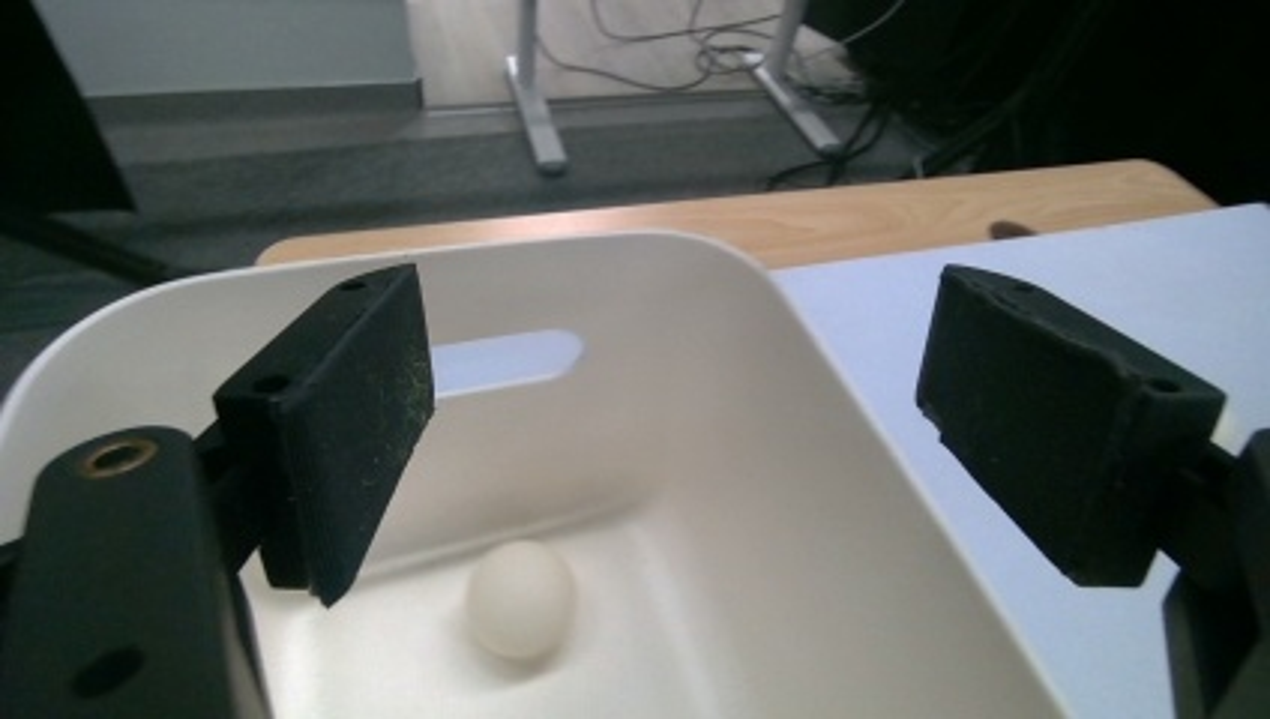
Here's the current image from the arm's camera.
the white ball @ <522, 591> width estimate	3.9 centimeters
